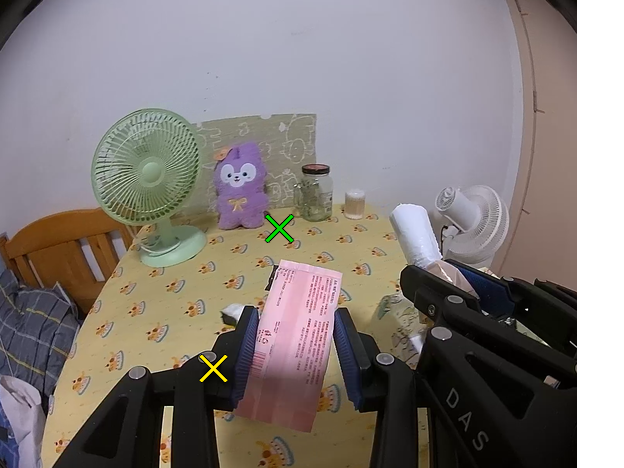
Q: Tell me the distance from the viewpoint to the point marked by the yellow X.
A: approximately 68 mm
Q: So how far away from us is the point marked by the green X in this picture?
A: approximately 596 mm
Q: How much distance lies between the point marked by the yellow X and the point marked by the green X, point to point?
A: approximately 532 mm
